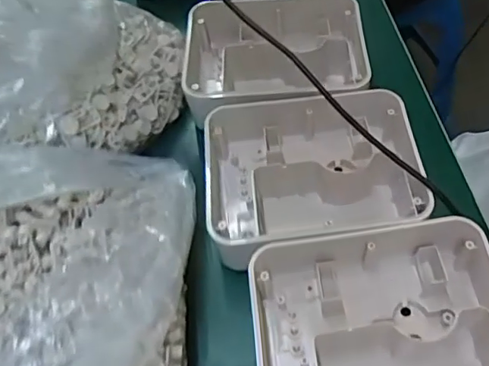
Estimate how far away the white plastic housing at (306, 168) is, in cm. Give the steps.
Edge pixels: (205, 215), (420, 154)
Real size ≈ 14.1 cm
Size in the image = √((420 − 205)² + (215 − 154)²) = 223 px
Focal length ≈ 510 px
Distance from the camera = focal length × real size / size in the image = 510 × 14.1 / 223 = 32.2 cm
